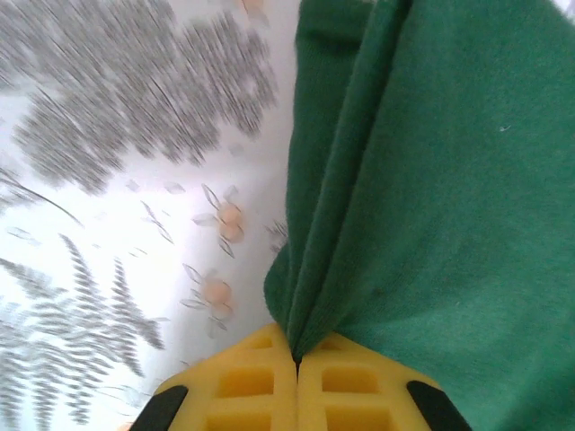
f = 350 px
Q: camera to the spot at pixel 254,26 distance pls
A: 0.143 meters
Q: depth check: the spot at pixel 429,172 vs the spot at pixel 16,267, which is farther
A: the spot at pixel 16,267
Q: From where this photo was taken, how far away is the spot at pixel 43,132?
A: 0.159 meters
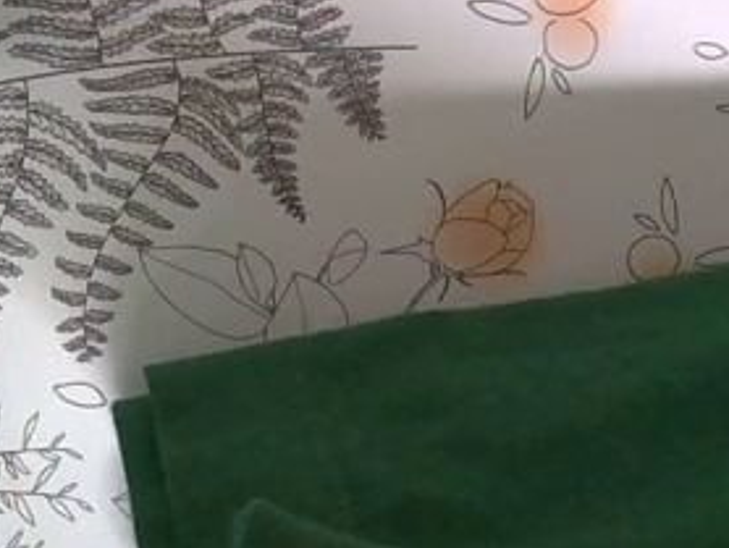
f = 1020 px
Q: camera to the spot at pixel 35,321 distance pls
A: 0.176 meters
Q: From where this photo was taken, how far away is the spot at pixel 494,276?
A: 0.187 meters
